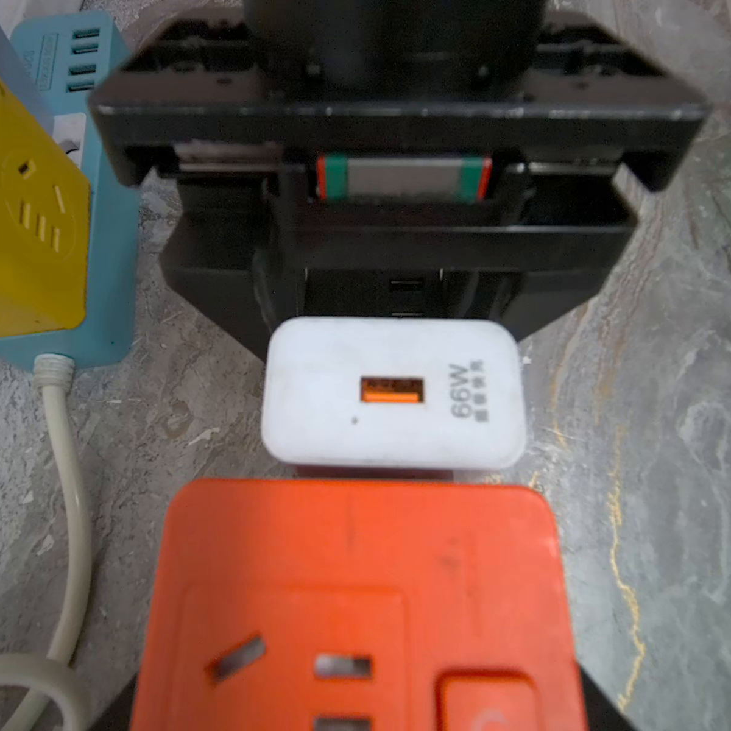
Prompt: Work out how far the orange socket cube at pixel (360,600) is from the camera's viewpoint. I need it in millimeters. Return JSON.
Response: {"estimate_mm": 56}

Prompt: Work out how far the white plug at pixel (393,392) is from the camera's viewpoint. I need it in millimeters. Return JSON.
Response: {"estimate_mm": 75}

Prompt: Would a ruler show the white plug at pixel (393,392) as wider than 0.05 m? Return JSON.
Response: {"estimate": false}

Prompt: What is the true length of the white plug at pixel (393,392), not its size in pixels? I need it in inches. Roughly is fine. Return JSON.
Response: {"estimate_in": 2}

